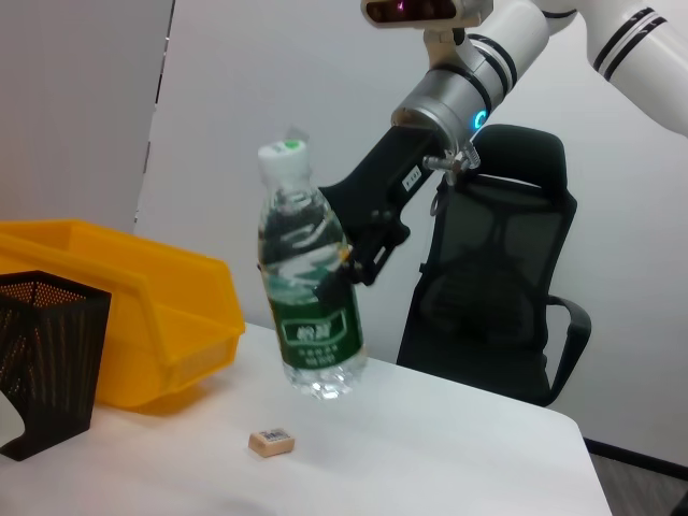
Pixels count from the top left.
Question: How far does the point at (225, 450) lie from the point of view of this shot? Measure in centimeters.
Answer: 51.8 cm

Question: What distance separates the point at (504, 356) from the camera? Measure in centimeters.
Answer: 216.5 cm

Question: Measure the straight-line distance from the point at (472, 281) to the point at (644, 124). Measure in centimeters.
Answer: 83.3 cm

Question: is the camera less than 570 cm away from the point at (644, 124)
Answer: Yes

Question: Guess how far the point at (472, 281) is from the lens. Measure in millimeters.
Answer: 2227 mm

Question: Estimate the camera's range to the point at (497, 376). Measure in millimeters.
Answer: 1986 mm

